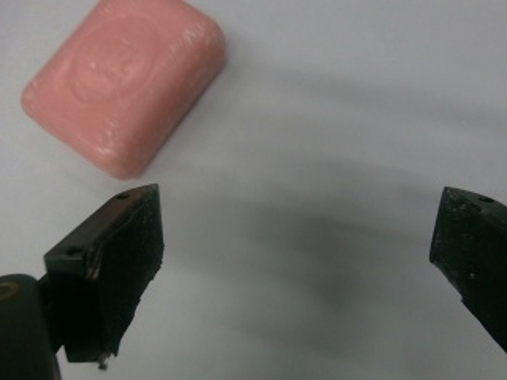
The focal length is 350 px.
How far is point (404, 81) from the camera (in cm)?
16.6
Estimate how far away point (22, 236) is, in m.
0.155
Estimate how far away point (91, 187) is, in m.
0.158
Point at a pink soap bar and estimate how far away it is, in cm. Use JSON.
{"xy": [110, 95], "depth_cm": 13.5}
